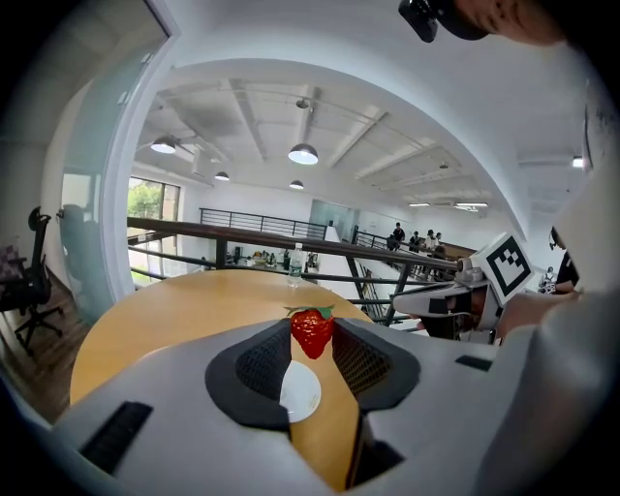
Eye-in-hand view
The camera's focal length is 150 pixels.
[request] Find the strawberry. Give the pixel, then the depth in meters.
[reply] (312, 332), 0.10 m
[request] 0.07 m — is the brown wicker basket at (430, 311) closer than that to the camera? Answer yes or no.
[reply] Can't see any brown wicker basket.
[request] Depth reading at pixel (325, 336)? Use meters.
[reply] 0.10
